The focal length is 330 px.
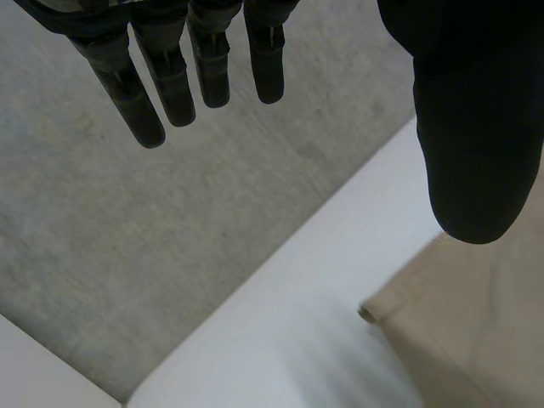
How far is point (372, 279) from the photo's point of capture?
1.337ft

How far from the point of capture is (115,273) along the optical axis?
1.991ft

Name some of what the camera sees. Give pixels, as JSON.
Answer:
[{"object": "shorts", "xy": [459, 332]}]

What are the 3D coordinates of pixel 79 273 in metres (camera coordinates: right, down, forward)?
(-0.344, 0.119, 0.590)

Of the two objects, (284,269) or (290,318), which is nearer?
(290,318)

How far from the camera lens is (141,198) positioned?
23.85 inches

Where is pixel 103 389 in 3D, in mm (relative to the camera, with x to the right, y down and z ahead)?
(-317, 343, 619)

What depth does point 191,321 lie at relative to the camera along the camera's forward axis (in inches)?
25.76

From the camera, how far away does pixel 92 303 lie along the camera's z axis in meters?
0.602

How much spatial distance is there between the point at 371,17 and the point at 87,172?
0.639 m

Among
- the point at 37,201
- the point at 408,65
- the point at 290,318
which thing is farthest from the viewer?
the point at 408,65

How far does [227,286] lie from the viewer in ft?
2.189

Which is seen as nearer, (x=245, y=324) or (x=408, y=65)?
(x=245, y=324)

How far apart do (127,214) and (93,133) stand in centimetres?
15.2

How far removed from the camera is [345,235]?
0.542m

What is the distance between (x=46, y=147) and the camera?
1.819 ft

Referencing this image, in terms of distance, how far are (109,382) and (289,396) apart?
0.448 meters

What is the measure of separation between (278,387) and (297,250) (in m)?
0.280
